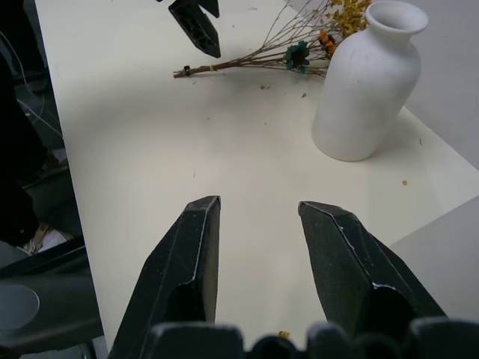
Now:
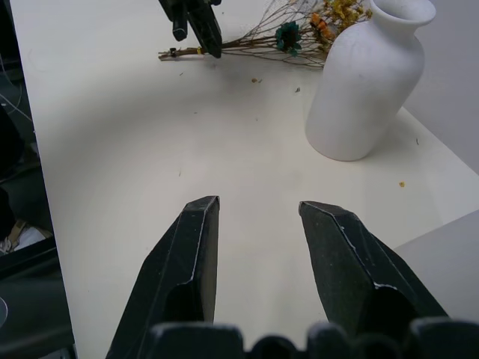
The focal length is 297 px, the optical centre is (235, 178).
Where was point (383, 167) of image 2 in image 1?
[386, 167]
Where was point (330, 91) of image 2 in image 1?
[333, 96]
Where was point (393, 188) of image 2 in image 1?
[396, 186]
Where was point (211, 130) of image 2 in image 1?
[223, 134]
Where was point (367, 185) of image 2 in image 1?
[371, 183]
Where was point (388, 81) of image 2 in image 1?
[385, 86]
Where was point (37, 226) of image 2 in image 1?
[58, 230]
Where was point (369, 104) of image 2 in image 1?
[369, 107]
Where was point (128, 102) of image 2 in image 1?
[146, 110]
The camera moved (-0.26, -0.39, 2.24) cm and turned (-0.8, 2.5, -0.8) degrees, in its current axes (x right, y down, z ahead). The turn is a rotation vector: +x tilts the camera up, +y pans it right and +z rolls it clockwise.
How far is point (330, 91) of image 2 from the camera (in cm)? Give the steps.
Match in image 1: (333, 96)
Lens distortion: small
Corrected for the turn = (333, 96) rotated by (0.8, -2.5, 0.8) degrees = (320, 94)
Disparity in x = 320 - 330 = -10 px
Pixels from centre = 320 - 235 = 85 px
Depth = (focal length · move right - pixels from centre · move ahead) / disparity = (297 · (-0.26) - 85 · 2.24) / (-10) = (-77.22 - 190.4) / (-10) = -267.62 / (-10) = 26.8 cm
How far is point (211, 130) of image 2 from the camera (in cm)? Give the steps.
Match in image 1: (223, 134)
Lens distortion: small
Corrected for the turn = (223, 134) rotated by (0.8, -2.5, 0.8) degrees = (211, 129)
Disparity in y = 129 - 130 = -1 px, too small to triangulate
Estimated depth ≈ 31.4 cm
